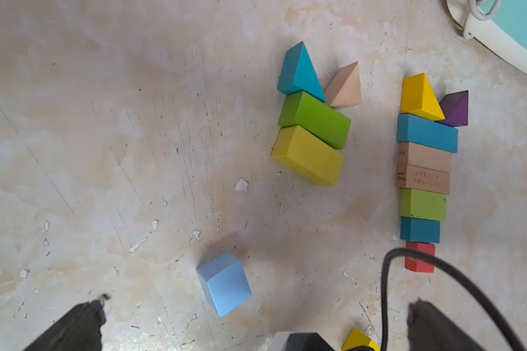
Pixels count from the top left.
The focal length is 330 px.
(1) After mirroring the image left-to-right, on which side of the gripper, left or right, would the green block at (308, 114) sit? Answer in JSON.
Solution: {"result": "left"}
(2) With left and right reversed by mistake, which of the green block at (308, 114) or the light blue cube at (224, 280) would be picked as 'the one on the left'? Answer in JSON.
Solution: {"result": "the green block"}
